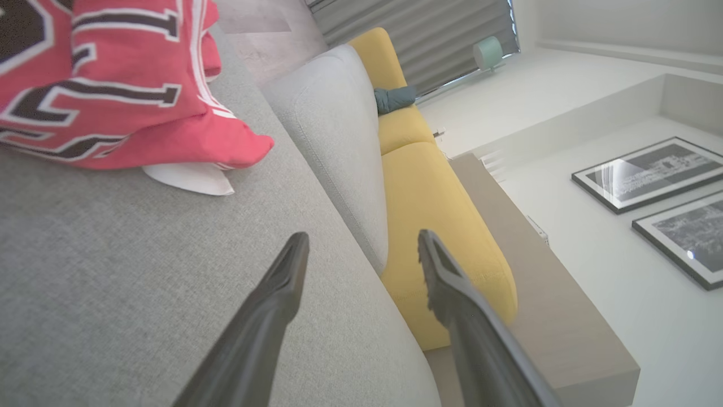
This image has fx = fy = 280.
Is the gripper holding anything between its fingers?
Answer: No, it's empty.
Could you estimate how far the spot at (508, 246) is from the camera? In m, please.
Answer: ~1.164 metres
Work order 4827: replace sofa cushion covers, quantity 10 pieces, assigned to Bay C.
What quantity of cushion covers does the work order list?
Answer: The work order lists 10 pieces.
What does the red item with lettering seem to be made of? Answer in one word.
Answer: Fabric
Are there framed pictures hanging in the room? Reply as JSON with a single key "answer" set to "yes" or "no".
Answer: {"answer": "yes"}
Between the garment @ (113, 85) and the spot at (370, 139), what's closest to the camera?
Answer: The garment @ (113, 85)
